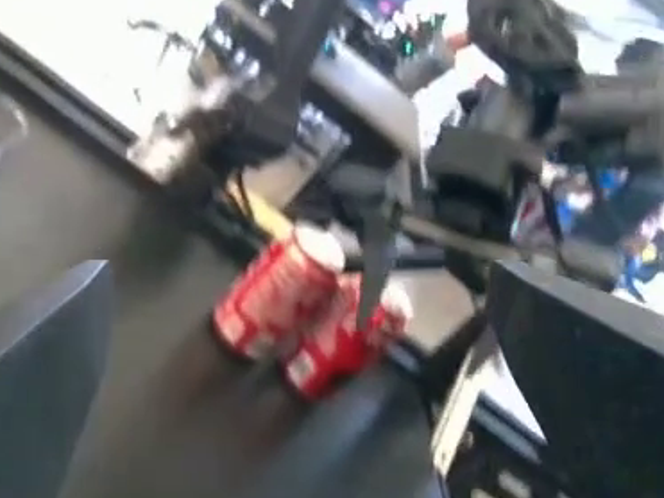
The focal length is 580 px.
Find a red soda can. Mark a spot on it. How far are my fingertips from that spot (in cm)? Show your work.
Where the fingertips would meet: pixel (300, 291), depth ≈ 11.0 cm
Red soda can: pixel (283, 289), depth ≈ 48.0 cm
Ahead = object depth - fingertip depth = 48.0 - 11.0 = 37.0 cm
Right of the fingertips ≈ 2.1 cm
Down from the fingertips ≈ 6.3 cm
Total distance = √(ahead² + right² + down²) = √(37.0² + 2.1² + 6.3²) = 37.6 cm
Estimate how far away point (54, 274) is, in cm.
44.6
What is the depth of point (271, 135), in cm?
60.2
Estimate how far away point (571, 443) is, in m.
0.081
